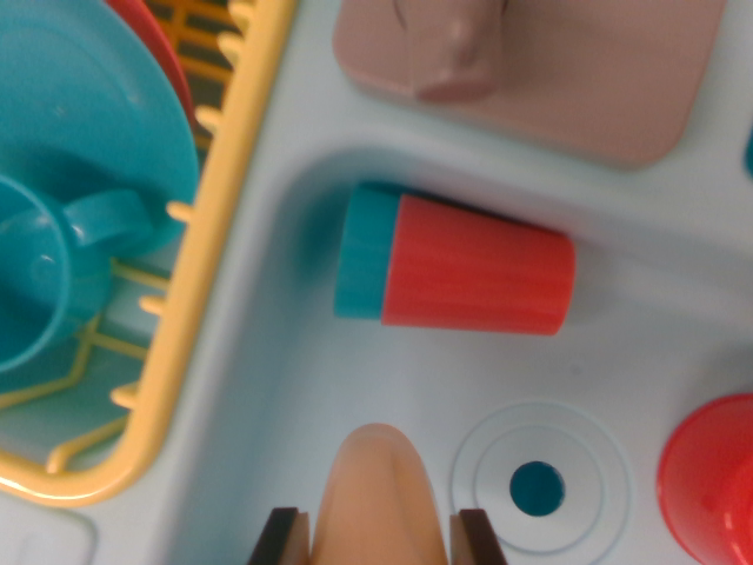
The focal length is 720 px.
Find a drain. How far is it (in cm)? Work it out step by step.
Position in the image: (539, 487)
Opposite edges: (452, 484), (628, 484)
Span in pixels = 628 − 452 = 176 px
True span ≈ 5.7 cm
Depth = focal length × true span / span in pixels = 720 × 5.7 / 176 = 23.3 cm
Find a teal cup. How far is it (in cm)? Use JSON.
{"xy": [47, 277], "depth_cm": 24.7}
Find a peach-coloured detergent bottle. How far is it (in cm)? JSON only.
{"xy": [379, 494], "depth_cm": 15.0}
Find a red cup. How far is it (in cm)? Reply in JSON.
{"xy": [712, 483], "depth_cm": 20.6}
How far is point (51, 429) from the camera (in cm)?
20.9
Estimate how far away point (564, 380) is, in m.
0.240
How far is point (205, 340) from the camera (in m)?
0.185
